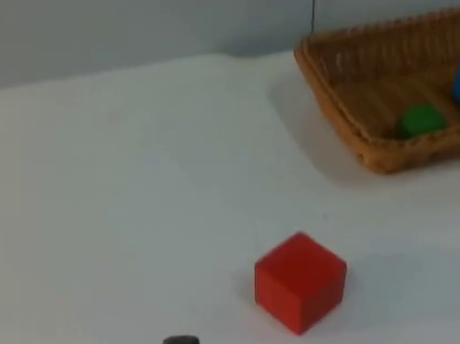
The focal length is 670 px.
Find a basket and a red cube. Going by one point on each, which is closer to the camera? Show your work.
Basket: pixel (369, 72), depth ≈ 71.0 cm
Red cube: pixel (298, 277), depth ≈ 47.6 cm
Comparison: 47.6 < 71.0
Closer: red cube
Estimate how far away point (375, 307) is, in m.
0.511
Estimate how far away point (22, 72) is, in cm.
75.9
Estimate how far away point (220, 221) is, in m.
0.588
